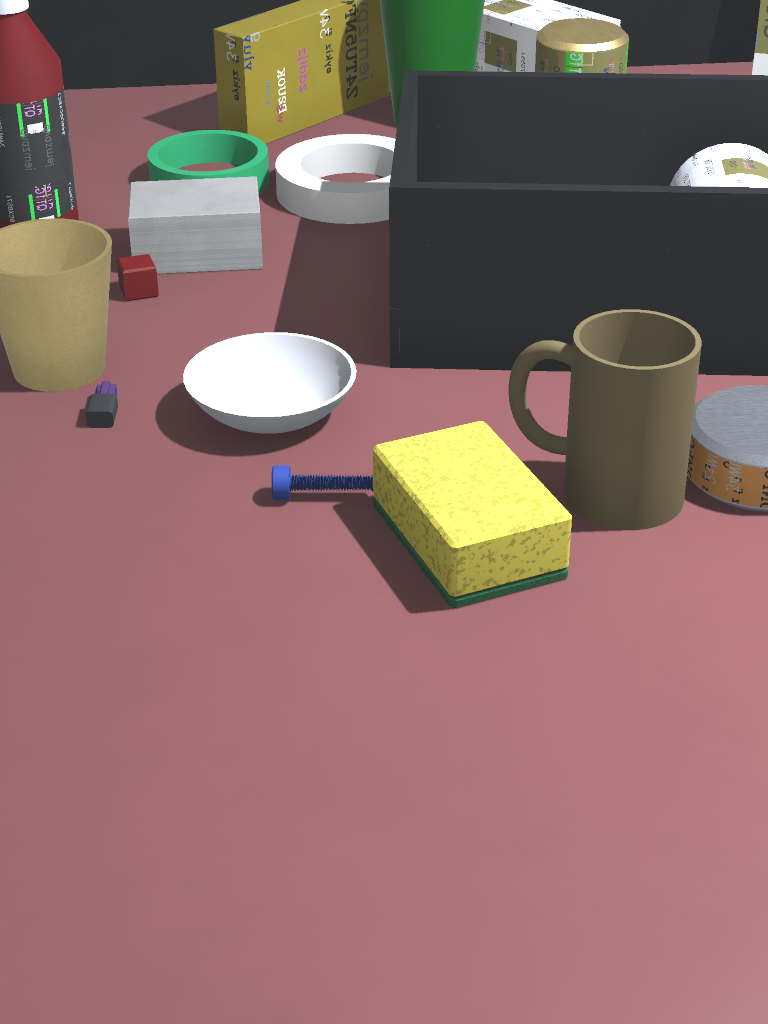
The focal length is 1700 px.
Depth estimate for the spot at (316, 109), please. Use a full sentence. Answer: The distance from the camera to the spot at (316, 109) is 1392 mm.
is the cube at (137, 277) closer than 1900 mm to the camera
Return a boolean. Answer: True
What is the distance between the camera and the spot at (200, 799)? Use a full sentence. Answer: Looking through the camera, the spot at (200, 799) is about 738 mm away.
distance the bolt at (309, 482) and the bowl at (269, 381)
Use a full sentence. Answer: Going straight from the bolt at (309, 482) to the bowl at (269, 381) covers 127 mm.
